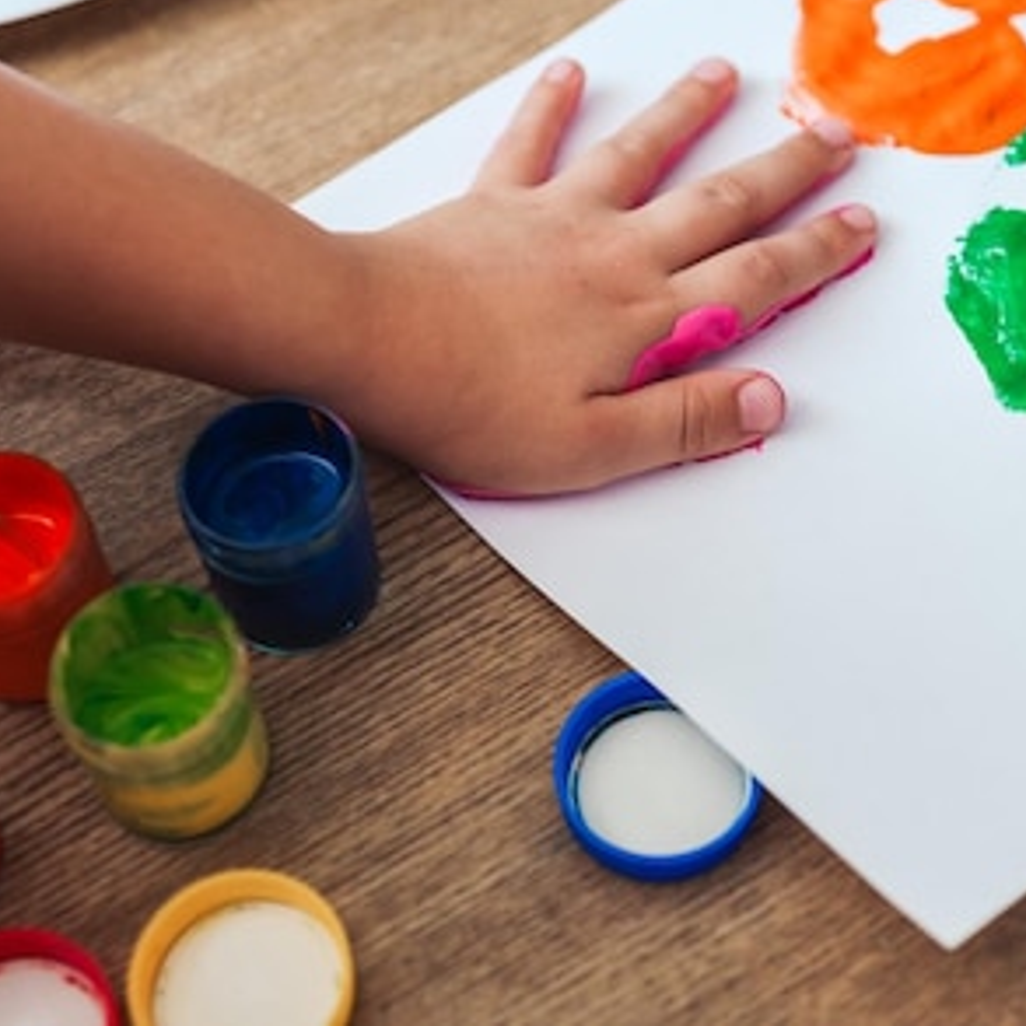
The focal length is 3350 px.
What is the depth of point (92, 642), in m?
0.63
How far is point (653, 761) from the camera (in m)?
0.65
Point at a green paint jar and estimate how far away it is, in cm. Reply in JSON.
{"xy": [159, 709], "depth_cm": 63.8}
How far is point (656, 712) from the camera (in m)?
0.66
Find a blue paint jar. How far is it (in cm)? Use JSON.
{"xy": [281, 523], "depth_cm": 66.2}
